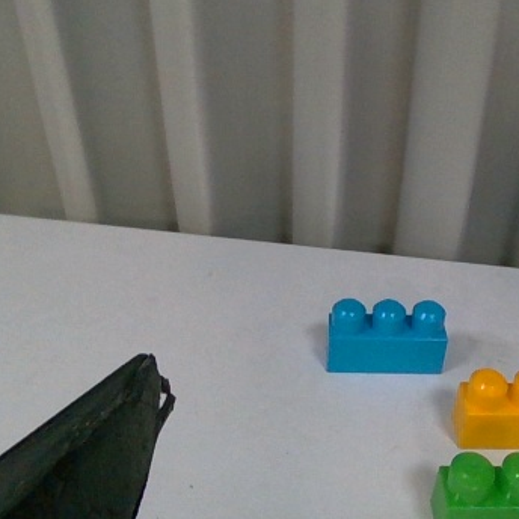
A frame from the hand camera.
Tell me the sideways distance I'd have to cover to line up with the yellow block.
Answer: 4.1 inches to the right
Tell me whether the yellow block is above or below the gripper axis in the wrist view, and how far.
Answer: 9.2 inches down
Along the approach direction, how far must the gripper still advance to reach the yellow block?
Answer: roughly 9.4 inches
